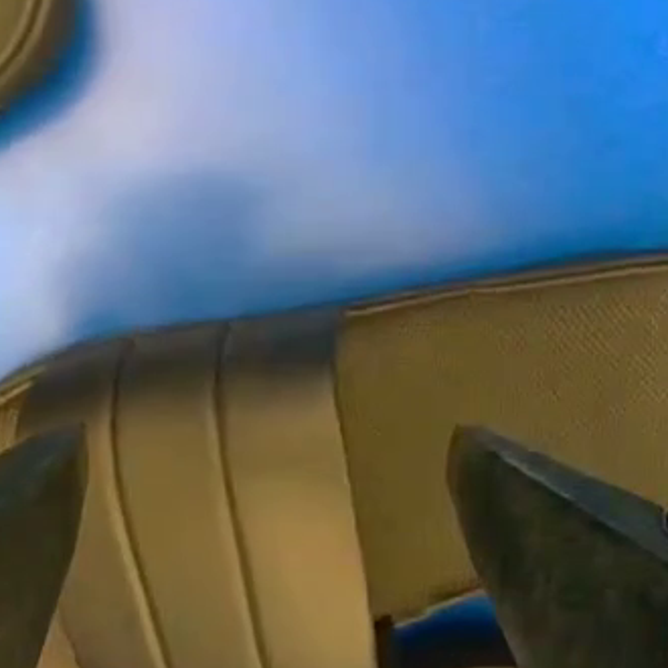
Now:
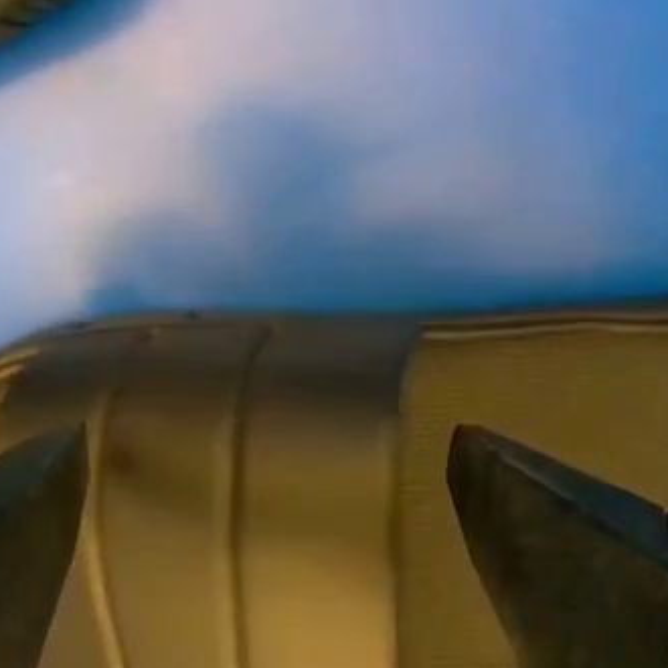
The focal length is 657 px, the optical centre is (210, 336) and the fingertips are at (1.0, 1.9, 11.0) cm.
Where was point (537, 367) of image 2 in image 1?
[437, 327]
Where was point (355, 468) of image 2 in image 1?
[312, 422]
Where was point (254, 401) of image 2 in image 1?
[227, 382]
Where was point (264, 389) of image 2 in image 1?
[231, 369]
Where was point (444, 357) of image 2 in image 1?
[364, 329]
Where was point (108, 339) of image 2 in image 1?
[101, 349]
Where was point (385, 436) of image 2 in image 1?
[330, 395]
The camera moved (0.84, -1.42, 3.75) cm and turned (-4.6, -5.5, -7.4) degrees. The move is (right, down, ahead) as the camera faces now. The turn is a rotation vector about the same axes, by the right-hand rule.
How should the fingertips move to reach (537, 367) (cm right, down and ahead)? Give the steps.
In image 1: (437, 327)
Lens distortion: small
With the camera's turn undone = (437, 327) rotated by (4.6, 5.5, 7.4) degrees = (514, 308)
Shift in y = 308 - 367 = -59 px
Pixels from centre = 308 - 336 = -28 px
Depth = (focal length * move down - pixels from centre * move ahead) / shift = (657 * (-1.42) - (-28) * 3.75) / (-59) = (-932.94 - (-105)) / (-59) = -827.94 / (-59) = 14.0 cm
Right of the camera = (x - centre x) * depth / focal length = (537 - 210) * 14.0 / 657 = 7.0 cm
Down from the camera = (y - centre y) * depth / focal length = (367 - 336) * 14.0 / 657 = 0.7 cm
Offset = (right, down, depth) - fingertips = (7.0, 0.7, 14.0) - (1.0, 1.9, 11.0) = (6.0, -1.2, 3.0) cm
Between the fingers? no
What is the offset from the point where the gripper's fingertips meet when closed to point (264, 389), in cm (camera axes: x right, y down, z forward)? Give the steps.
In image 1: (231, 369)
Lens distortion: small
With the camera's turn undone = (231, 369) rotated by (4.6, 5.5, 7.4) degrees = (293, 323)
Shift in y = 323 - 389 = -66 px
Pixels from centre = 323 - 336 = -13 px
Depth = (focal length * move down - pixels from centre * move ahead) / shift = (657 * (-1.42) - (-13) * 3.75) / (-66) = (-932.94 - (-48.75)) / (-66) = -884.19 / (-66) = 13.4 cm
Right of the camera = (x - centre x) * depth / focal length = (264 - 210) * 13.4 / 657 = 1.1 cm
Down from the camera = (y - centre y) * depth / focal length = (389 - 336) * 13.4 / 657 = 1.1 cm
Offset = (right, down, depth) - fingertips = (1.1, 1.1, 13.4) - (1.0, 1.9, 11.0) = (0.1, -0.8, 2.4) cm
Between the fingers? no
